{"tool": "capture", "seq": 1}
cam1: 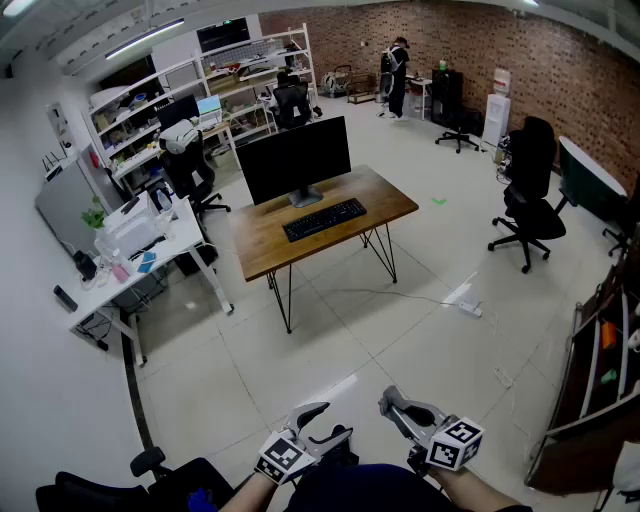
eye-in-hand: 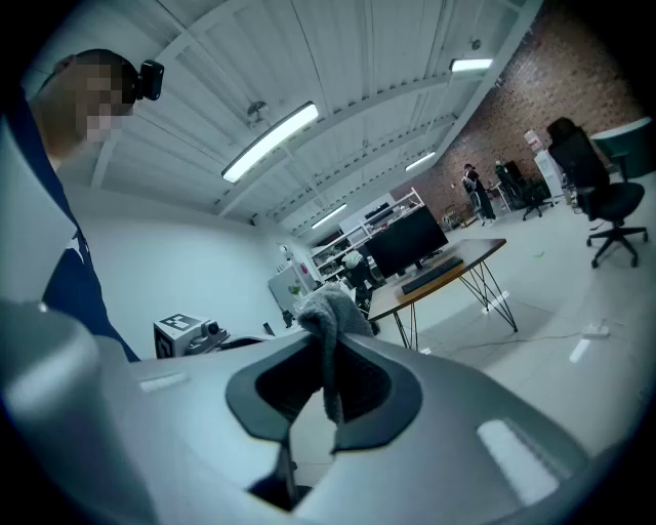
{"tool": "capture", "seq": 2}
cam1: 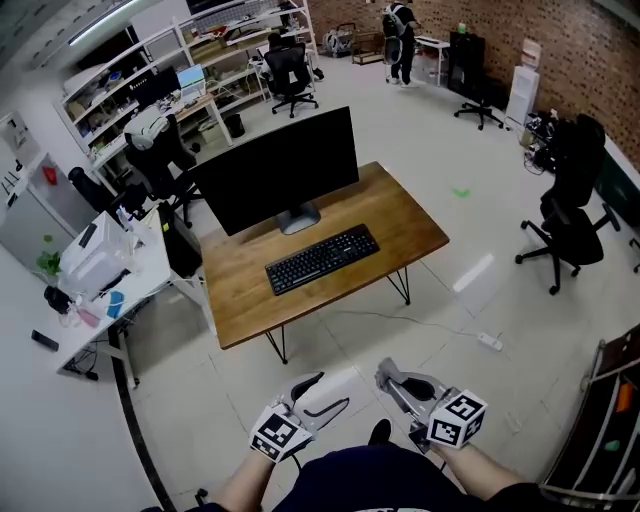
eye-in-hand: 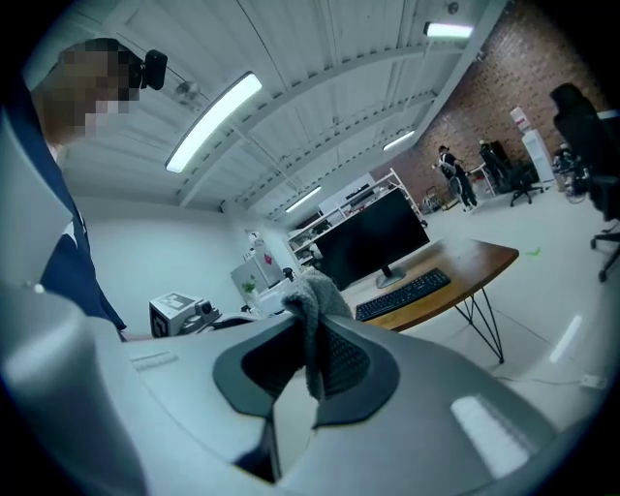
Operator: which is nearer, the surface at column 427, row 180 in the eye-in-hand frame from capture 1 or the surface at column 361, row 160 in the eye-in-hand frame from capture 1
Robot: surface at column 361, row 160 in the eye-in-hand frame from capture 1
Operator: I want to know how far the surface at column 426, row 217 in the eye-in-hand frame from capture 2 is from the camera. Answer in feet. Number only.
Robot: 12.9
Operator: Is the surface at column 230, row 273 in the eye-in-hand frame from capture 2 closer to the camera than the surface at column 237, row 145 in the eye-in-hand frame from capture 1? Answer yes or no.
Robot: no
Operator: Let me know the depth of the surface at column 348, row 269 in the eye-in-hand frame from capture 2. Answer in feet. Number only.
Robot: 3.0
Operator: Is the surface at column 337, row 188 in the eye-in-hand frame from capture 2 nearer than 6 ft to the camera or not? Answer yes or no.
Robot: no
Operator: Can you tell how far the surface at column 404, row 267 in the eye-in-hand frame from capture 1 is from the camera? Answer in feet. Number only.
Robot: 4.0
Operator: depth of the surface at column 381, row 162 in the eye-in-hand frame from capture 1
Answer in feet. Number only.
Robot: 11.8
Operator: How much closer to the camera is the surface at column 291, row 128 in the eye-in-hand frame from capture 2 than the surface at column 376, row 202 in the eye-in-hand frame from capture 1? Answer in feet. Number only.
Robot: 6.2
